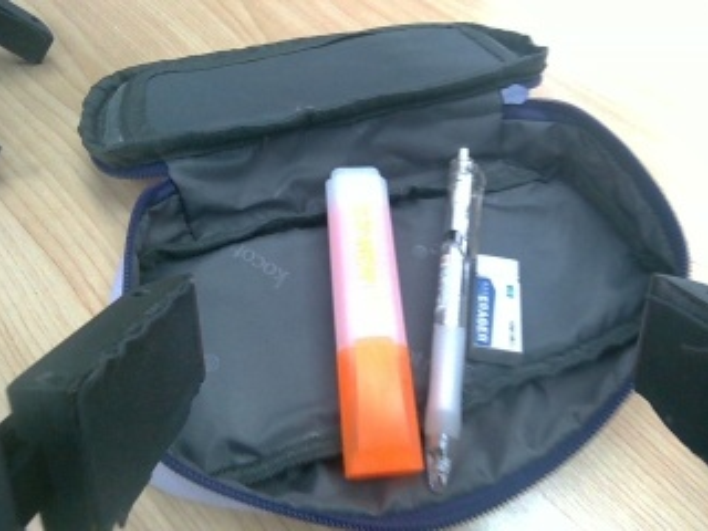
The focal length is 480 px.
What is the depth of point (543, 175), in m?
0.234
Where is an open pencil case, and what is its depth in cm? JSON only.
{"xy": [240, 288], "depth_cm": 18.9}
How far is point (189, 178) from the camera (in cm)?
19.7
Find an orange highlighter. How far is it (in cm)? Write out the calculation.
Position in the image: (370, 332)
Opposite edges: (334, 326), (404, 318)
Span in the image = √((404 - 334)² + (326 - 318)²) = 70 px
Real span ≈ 2.5 cm
Distance from the camera = focal length × real span / span in the image = 480 × 2.5 / 70 = 17.1 cm
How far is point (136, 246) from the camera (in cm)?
17.3
